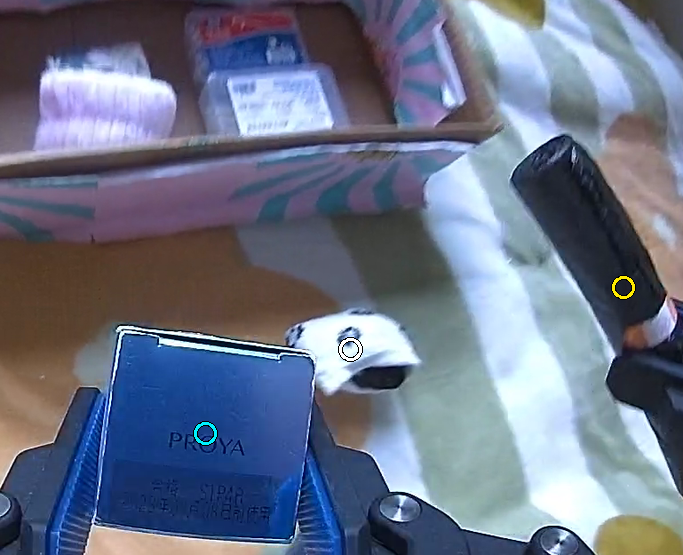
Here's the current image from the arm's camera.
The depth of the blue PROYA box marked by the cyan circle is 9.6 centimetres.
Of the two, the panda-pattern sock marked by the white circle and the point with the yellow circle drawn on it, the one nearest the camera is the point with the yellow circle drawn on it.
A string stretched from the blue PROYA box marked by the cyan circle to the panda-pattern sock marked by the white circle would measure 19.5 centimetres.
